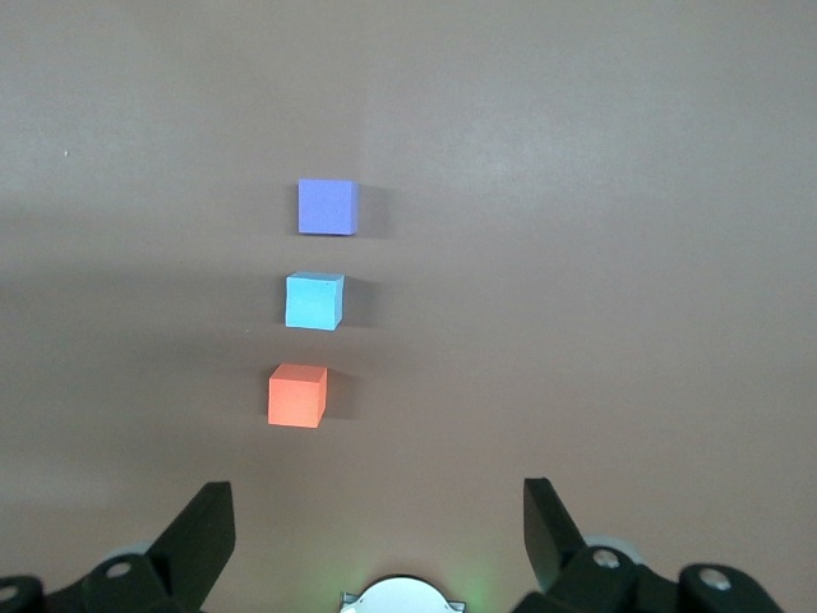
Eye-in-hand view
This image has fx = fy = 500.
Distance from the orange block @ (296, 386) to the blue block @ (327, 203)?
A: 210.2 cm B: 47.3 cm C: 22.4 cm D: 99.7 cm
C: 22.4 cm
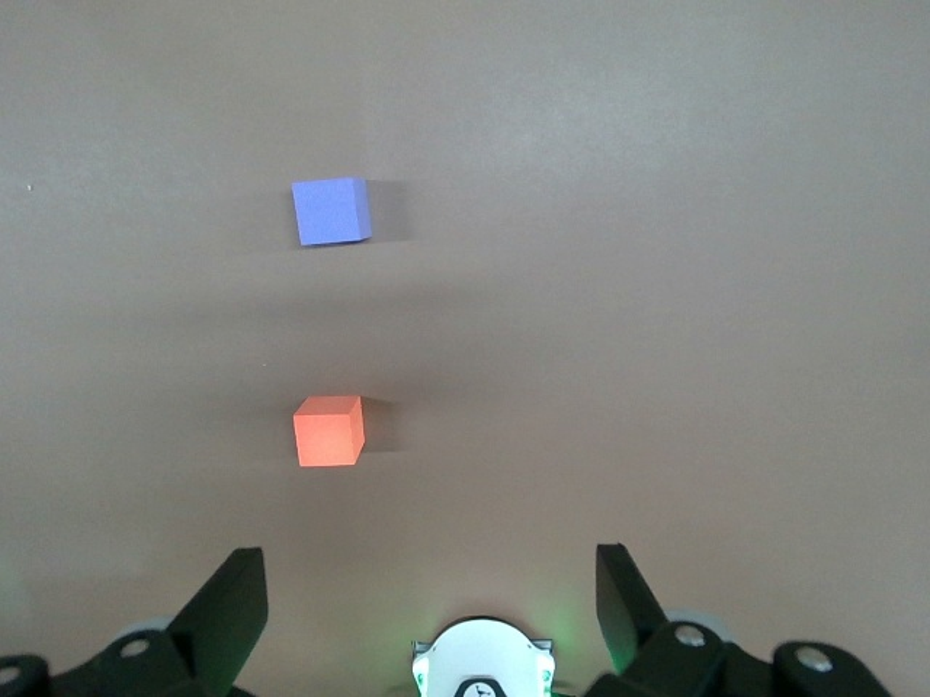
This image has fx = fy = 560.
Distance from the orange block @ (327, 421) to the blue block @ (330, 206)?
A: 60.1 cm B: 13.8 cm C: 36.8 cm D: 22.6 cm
D: 22.6 cm
